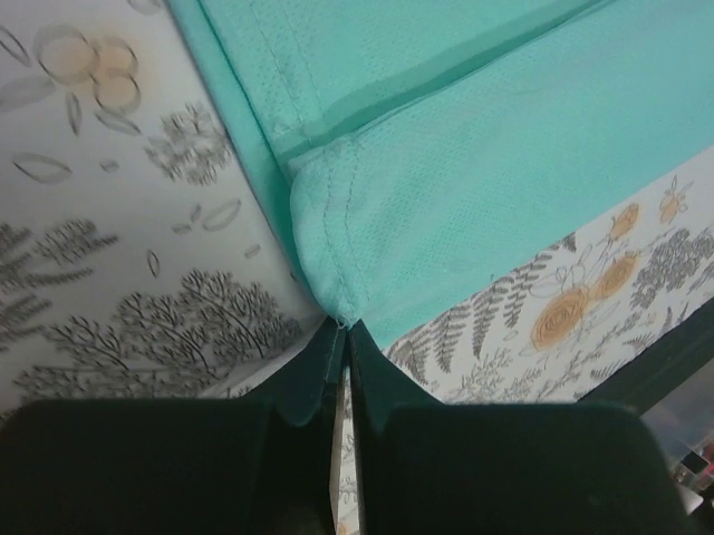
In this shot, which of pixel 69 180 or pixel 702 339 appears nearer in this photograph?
pixel 69 180

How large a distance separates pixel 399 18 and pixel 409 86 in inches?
0.66

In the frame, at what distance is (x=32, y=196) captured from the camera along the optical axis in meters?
0.089

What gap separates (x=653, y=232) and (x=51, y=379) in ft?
0.888

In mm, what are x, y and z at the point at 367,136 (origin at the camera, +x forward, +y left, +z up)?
(116, -5, 36)

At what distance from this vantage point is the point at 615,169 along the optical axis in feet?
0.574

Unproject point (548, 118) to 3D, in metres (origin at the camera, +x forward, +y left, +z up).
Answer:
(0.144, -0.066, 0.051)

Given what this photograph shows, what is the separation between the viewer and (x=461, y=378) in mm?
213

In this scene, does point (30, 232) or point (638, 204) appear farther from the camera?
point (638, 204)

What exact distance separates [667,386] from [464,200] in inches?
15.50

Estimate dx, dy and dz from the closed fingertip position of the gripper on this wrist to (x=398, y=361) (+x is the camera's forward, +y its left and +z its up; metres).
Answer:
(0.032, -0.022, -0.019)

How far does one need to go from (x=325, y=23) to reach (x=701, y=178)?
225 mm

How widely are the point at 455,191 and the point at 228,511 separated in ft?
0.409

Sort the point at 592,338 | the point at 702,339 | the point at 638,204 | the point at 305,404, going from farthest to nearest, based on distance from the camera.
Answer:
the point at 702,339, the point at 592,338, the point at 638,204, the point at 305,404

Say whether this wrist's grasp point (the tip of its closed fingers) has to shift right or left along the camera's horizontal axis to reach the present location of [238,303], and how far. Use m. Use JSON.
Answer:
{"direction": "left", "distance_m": 0.031}

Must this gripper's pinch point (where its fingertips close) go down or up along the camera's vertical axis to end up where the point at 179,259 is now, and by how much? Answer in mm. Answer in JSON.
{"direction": "up", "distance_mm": 21}

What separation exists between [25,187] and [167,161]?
1.11 inches

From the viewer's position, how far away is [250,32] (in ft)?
0.303

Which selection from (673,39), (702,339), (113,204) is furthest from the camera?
(702,339)

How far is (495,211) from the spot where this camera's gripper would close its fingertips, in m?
0.066

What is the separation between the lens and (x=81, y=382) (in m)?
0.117

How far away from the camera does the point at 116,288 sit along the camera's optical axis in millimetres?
108

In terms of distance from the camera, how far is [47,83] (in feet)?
0.266

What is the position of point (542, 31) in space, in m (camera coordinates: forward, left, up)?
(0.130, -0.058, 0.072)

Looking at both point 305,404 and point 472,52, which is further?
point 472,52

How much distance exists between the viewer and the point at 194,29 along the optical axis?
8.7 cm

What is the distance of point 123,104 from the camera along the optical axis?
0.291 ft
